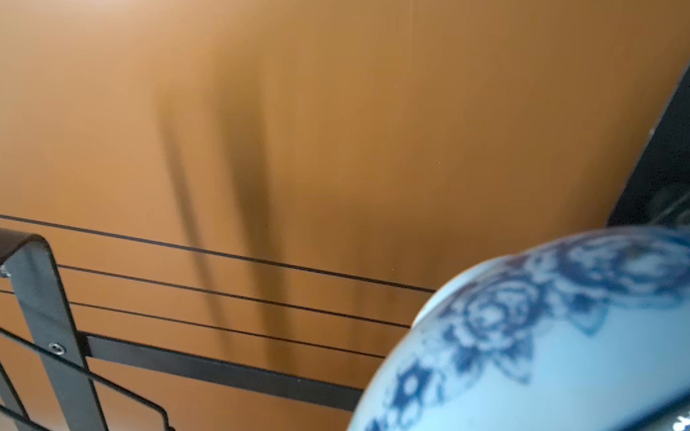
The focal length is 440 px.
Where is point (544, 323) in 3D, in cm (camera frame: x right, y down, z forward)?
(2.8, 1.4, 6.2)

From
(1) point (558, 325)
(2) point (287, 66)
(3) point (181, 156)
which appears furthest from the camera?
(3) point (181, 156)

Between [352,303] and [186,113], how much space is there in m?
0.135

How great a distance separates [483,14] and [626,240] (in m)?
0.104

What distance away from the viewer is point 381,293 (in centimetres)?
25.3

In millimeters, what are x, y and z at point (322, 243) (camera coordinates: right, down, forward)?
(-12, 14, 233)

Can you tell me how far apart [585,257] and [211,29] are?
0.485ft

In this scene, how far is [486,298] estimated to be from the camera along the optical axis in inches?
2.84

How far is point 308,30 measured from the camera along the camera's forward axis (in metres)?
0.162

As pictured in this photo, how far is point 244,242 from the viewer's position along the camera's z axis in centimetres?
23.9

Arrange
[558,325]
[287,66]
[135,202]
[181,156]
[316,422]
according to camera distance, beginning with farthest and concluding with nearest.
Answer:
[316,422], [135,202], [181,156], [287,66], [558,325]

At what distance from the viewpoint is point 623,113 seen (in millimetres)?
167

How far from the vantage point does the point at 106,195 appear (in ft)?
0.751

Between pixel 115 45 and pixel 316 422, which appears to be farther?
pixel 316 422

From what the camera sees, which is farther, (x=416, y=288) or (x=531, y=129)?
(x=416, y=288)

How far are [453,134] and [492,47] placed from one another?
3.5 centimetres

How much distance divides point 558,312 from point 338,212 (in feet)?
0.522

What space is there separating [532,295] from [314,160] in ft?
0.466

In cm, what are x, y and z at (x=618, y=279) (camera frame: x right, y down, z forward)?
(3.9, 0.9, 6.3)

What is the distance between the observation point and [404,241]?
0.225 metres

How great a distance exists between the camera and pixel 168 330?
30.7 cm

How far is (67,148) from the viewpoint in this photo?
211mm
